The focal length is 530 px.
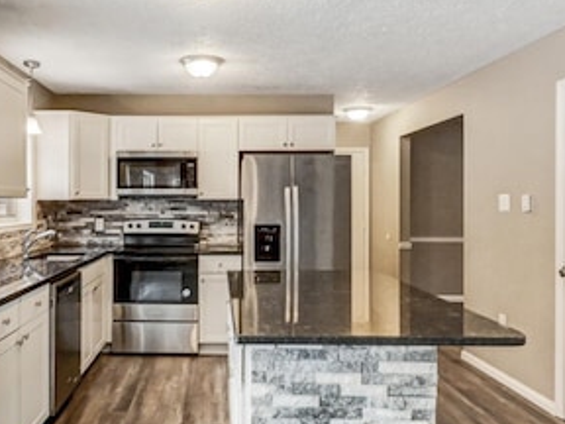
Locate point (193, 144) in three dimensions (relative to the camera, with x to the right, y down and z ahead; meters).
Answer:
(-0.87, -0.63, 4.92)

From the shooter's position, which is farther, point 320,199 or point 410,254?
point 410,254

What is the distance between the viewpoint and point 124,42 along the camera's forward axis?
134 inches

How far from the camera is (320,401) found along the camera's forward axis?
1760 mm

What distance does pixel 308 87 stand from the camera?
499 centimetres

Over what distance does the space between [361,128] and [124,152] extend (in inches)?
141

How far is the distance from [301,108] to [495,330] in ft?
12.8

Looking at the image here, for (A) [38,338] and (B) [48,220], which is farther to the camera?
(B) [48,220]

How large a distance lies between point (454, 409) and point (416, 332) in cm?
225

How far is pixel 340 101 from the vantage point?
18.6ft

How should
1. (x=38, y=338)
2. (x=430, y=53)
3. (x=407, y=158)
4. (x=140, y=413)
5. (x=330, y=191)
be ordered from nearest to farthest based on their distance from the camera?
1. (x=38, y=338)
2. (x=140, y=413)
3. (x=430, y=53)
4. (x=330, y=191)
5. (x=407, y=158)

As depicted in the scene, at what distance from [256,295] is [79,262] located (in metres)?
1.82

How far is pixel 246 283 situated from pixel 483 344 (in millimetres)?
1251

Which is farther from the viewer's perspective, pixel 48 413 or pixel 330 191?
pixel 330 191

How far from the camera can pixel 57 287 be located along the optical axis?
305 cm

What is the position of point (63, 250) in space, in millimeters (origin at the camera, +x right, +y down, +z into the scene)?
(-2003, 349, 4583)

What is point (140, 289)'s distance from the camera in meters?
4.52

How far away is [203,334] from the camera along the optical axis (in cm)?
469

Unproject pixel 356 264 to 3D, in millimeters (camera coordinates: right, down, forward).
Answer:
(910, 697, 7458)

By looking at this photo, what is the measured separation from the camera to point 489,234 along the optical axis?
14.6 feet

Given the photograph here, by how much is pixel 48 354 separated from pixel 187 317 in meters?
1.77

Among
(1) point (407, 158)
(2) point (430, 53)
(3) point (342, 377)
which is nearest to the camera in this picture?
(3) point (342, 377)

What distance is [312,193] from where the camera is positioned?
190 inches
